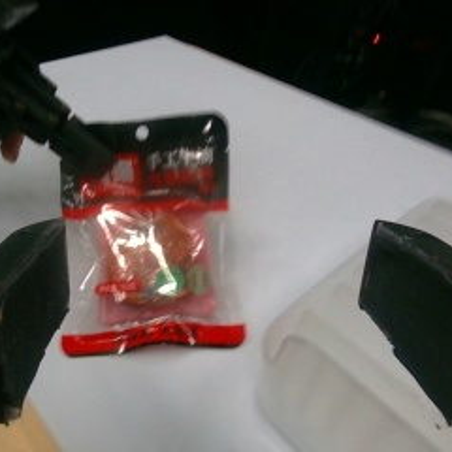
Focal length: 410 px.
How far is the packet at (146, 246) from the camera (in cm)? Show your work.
True size ~ 14.0 cm
Opposite edges: (139, 121), (153, 341)
Size in pixels = sqrt((153 - 139)**2 + (341 - 121)**2) = 220 px
Distance from the camera = focal length * true size / size in pixels = 410 * 14.0 / 220 = 26.1 cm
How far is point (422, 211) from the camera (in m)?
0.292
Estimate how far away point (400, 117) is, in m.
1.910
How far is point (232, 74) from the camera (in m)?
0.611
